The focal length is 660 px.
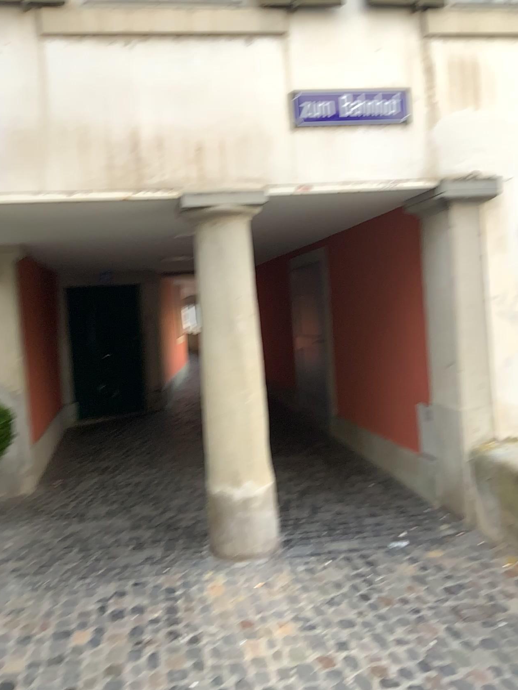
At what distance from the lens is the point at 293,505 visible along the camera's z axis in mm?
4933

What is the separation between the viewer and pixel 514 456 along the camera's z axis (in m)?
4.03

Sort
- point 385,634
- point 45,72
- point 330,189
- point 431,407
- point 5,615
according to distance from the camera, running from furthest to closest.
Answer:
point 431,407 > point 330,189 > point 45,72 > point 5,615 > point 385,634

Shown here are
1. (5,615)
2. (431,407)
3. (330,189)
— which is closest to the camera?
(5,615)

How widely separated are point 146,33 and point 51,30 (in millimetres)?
532

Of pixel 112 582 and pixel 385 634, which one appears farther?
pixel 112 582

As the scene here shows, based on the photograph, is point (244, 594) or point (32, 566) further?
point (32, 566)

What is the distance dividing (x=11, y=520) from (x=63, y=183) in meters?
2.61

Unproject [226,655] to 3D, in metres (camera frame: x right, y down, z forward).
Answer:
(-0.15, 1.39, 2.96)

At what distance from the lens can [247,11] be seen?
3.90 m

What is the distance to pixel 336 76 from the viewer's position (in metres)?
4.03

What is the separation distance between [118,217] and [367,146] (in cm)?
164

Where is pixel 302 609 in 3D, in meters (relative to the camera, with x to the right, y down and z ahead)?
(0.22, 1.34, 3.34)

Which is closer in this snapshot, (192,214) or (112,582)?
(112,582)

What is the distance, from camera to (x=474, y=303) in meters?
4.27

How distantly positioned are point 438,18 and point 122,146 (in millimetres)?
2172

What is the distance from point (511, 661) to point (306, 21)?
11.9 feet

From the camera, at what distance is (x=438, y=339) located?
440 cm

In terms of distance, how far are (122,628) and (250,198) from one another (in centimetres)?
244

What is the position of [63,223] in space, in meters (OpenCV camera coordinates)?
(-1.31, -0.81, 4.38)

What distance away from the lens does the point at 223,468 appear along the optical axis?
401 cm

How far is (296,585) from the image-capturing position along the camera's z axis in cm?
363

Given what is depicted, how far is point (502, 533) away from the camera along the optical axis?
12.6 feet
